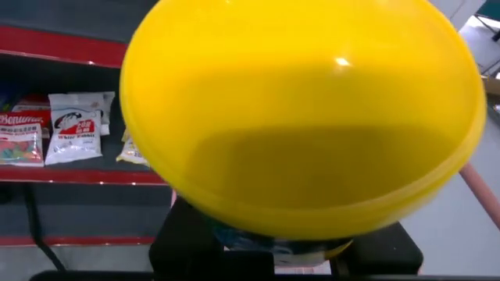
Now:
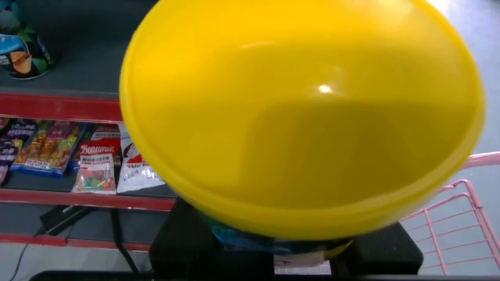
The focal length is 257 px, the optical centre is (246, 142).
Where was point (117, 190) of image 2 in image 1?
[45, 162]
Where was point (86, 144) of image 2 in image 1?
[6, 114]
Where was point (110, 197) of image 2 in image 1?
[35, 170]
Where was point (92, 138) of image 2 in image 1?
[13, 110]
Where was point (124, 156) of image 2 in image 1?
[55, 127]
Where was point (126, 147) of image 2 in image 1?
[58, 118]
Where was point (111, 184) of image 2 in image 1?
[37, 156]
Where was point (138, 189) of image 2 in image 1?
[70, 161]
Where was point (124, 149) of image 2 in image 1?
[55, 120]
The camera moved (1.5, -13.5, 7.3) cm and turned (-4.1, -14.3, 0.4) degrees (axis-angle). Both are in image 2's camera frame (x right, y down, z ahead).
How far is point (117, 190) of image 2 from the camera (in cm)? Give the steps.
Match in image 1: (45, 162)
Lens distortion: small
Corrected for the turn = (45, 162) rotated by (4.1, 14.3, -0.4) degrees = (133, 143)
Disparity in y = 143 - 190 = -47 px
Pixels from centre = 143 - 142 = 1 px
Depth = (focal length * move down - pixels from centre * move ahead) / disparity = (257 * (-13.5) - 1 * 7.3) / (-47) = (-3469.5 - 7.3) / (-47) = -3476.8 / (-47) = 74.0 cm
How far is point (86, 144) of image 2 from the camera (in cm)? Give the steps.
Match in image 1: (6, 114)
Lens distortion: small
Corrected for the turn = (6, 114) rotated by (4.1, 14.3, -0.4) degrees = (103, 103)
Disparity in y = 103 - 144 = -41 px
Pixels from centre = 103 - 142 = -39 px
Depth = (focal length * move down - pixels from centre * move ahead) / disparity = (257 * (-13.5) - (-39) * 7.3) / (-41) = (-3469.5 - (-284.7)) / (-41) = -3184.8 / (-41) = 77.7 cm
